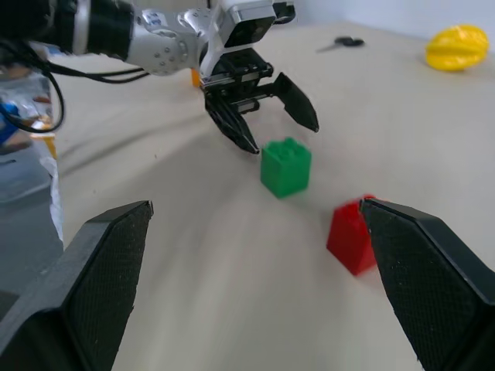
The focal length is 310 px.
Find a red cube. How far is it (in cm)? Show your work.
Position in the image: (352, 236)
Endpoints: (339, 206), (357, 276)
Span in pixels = √((357 − 339)² + (276 − 206)²) = 72 px
Actual span ≈ 4.6 cm
Distance from the camera = focal length × actual span ÷ span in pixels = 310 × 4.6 ÷ 72 = 19.8 cm
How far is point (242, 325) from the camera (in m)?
0.171
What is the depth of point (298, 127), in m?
0.349
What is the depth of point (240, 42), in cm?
28.0
